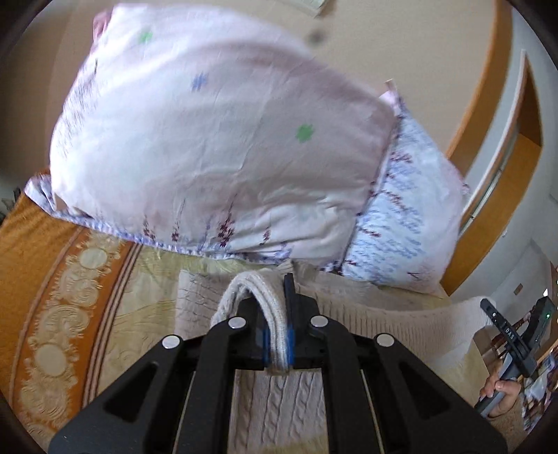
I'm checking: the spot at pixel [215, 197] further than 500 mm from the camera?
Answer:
no
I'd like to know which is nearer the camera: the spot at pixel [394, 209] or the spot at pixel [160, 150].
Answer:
spot at pixel [160, 150]
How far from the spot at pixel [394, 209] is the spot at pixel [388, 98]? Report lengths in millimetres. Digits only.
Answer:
224
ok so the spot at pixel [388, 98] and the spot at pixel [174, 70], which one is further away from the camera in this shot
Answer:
spot at pixel [388, 98]
